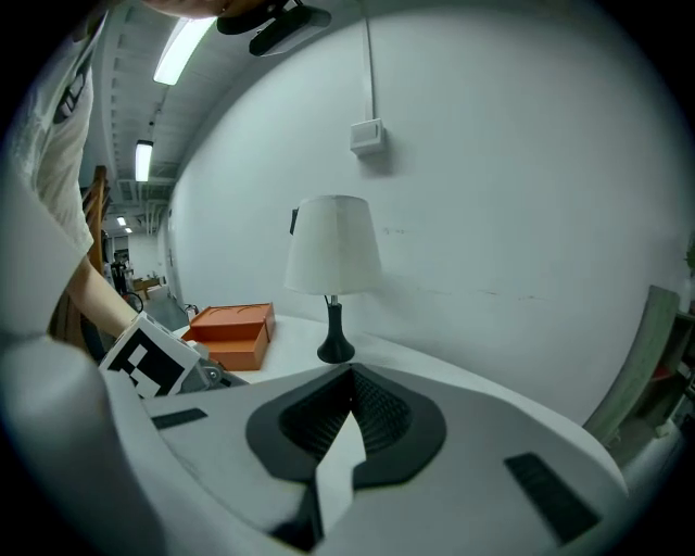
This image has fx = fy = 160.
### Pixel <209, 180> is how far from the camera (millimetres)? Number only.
929

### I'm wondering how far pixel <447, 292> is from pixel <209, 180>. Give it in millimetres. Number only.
1666

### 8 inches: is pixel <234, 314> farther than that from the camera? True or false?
True.

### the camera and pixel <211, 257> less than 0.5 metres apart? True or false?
False.

